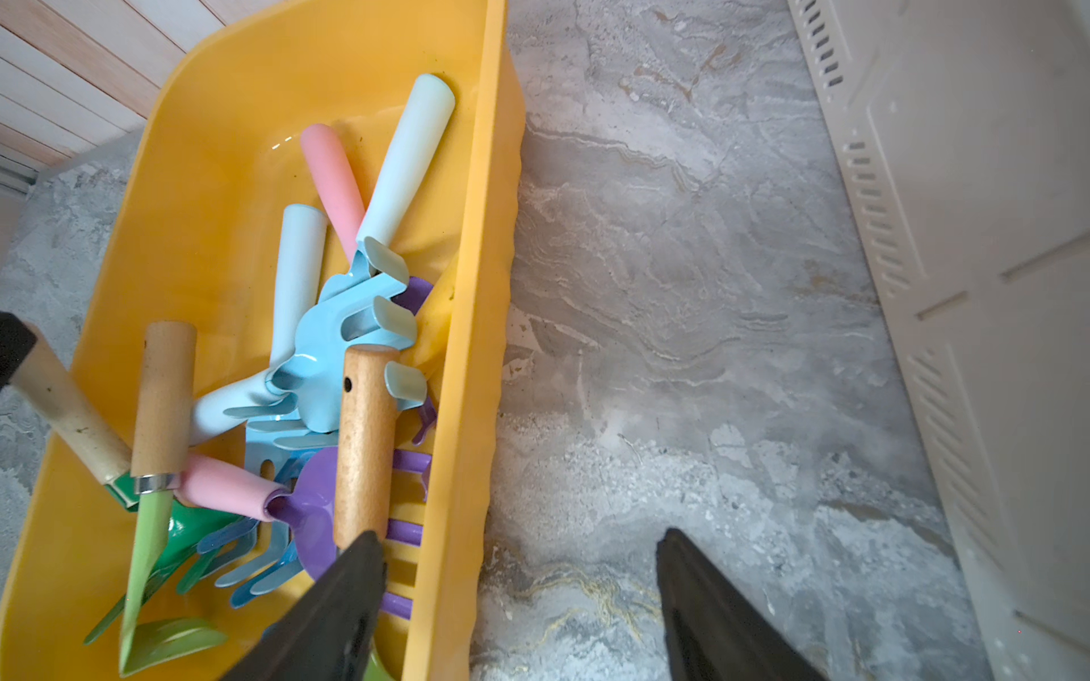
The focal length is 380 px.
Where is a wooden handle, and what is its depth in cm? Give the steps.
Pixel: (369, 405)
Endpoints: (339, 445), (393, 449)
Apparent span = √((393 - 339)² + (449 - 445)²) = 54 px
Actual span ≈ 2.1 cm
Distance from the camera = focal length × actual span / apparent span = 380 × 2.1 / 54 = 14.8 cm
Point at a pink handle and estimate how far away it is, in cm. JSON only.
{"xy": [221, 486], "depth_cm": 18.4}
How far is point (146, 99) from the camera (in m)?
0.442
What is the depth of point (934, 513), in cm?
12.8
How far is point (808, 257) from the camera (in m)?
0.157
